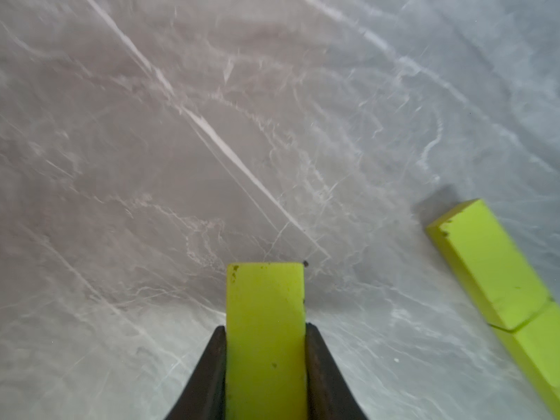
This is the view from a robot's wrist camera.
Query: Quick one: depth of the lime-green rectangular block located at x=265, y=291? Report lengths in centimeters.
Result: Somewhere near 9 cm.
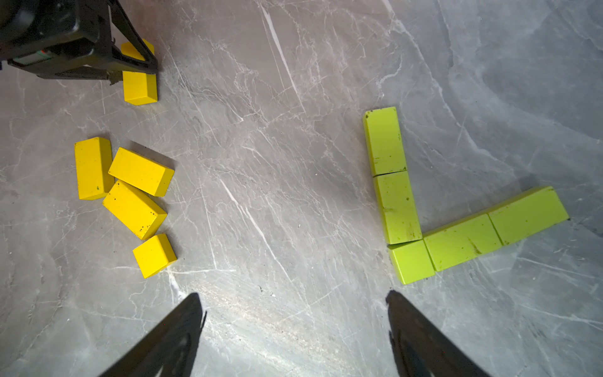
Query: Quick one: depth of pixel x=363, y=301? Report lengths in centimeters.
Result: Somewhere near 21 cm.
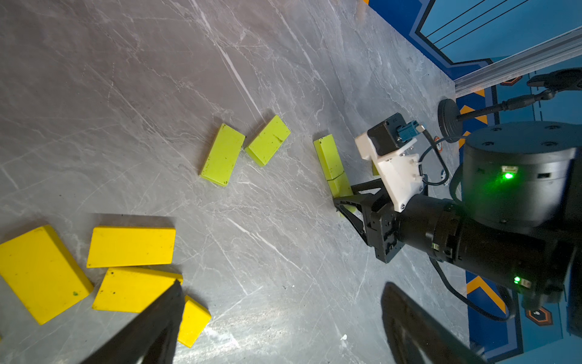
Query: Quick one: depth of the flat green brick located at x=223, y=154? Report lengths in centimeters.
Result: Somewhere near 22 cm.
